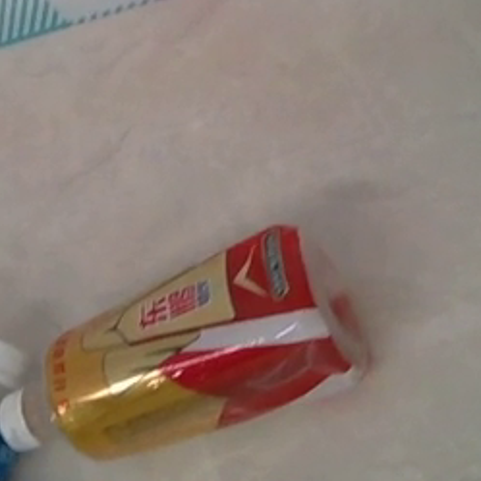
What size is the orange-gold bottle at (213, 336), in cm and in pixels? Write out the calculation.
True size: about 18.1 cm
Edges: (2, 403), (345, 296)
Apparent size = sqrt((345 - 2)^2 + (403 - 296)^2) = 359 px
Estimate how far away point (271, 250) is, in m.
0.332
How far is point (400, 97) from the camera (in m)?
0.410
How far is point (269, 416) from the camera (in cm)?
35.9
